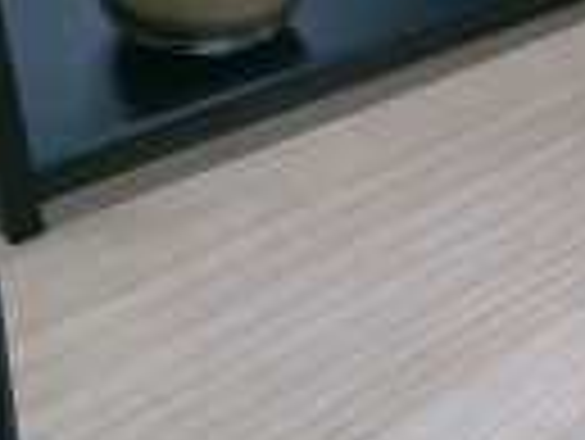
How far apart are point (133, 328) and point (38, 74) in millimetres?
129

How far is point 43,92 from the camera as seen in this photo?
34.2 centimetres

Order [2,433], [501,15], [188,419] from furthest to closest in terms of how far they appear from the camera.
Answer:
[501,15] > [188,419] > [2,433]

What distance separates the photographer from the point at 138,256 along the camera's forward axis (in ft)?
0.94

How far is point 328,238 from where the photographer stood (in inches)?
11.57

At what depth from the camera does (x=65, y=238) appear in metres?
0.29

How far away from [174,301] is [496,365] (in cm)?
8.9

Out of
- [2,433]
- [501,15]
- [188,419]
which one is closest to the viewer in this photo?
[2,433]

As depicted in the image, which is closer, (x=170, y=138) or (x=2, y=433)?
(x=2, y=433)

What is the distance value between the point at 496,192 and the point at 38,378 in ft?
0.49

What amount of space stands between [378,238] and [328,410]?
2.78 inches

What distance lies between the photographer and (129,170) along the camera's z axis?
32.0 cm

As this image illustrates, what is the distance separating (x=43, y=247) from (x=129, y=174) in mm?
42

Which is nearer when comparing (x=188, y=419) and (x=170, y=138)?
(x=188, y=419)

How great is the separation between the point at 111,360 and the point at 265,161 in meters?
0.10

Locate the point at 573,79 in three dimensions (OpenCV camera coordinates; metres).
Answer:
(0.109, -0.054, 0.374)

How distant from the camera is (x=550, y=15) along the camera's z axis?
42.1cm

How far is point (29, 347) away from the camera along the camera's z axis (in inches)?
10.20

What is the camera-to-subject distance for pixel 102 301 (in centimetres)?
27.3

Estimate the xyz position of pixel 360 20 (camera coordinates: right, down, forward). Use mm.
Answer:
(27, -78, 387)

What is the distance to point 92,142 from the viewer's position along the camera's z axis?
305 millimetres

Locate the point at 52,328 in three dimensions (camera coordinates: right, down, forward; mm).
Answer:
(-63, 29, 264)
